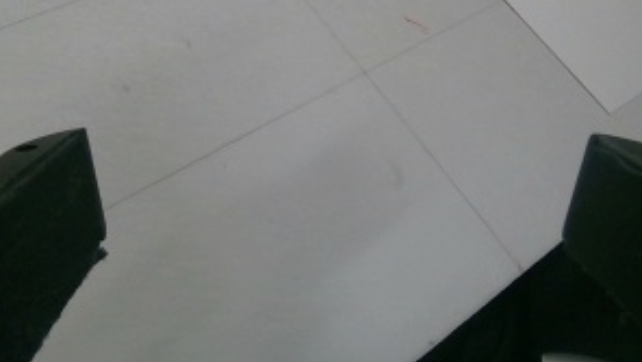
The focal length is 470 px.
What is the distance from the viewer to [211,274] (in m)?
0.17

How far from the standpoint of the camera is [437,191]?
0.649 ft

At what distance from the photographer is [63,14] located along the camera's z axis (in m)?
0.20

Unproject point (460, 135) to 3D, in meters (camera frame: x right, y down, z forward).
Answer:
(0.062, -0.020, 0.211)

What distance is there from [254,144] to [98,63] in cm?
7.3

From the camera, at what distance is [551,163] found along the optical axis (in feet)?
0.71

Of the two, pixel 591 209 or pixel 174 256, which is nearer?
pixel 591 209

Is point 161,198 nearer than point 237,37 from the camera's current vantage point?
Yes

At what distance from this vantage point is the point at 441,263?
0.19 metres

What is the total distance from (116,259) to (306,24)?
13.2 cm

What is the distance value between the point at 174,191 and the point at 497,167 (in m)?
0.14

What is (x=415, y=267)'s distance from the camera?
18.3 cm

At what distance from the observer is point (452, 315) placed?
0.18 m

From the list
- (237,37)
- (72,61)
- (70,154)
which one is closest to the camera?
(70,154)

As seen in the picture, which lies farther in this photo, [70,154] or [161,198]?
[161,198]

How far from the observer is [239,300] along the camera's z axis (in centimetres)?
16.5

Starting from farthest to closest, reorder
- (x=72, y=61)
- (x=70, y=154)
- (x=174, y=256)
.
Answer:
(x=72, y=61), (x=174, y=256), (x=70, y=154)

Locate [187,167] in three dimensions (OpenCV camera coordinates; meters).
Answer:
(-0.052, -0.005, 0.181)

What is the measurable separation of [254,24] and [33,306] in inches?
6.75

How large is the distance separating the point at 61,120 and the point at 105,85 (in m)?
0.02

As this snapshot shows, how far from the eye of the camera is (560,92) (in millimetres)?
232

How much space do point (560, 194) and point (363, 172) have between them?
89 millimetres

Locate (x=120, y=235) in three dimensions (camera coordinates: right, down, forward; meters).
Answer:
(-0.072, 0.019, 0.166)
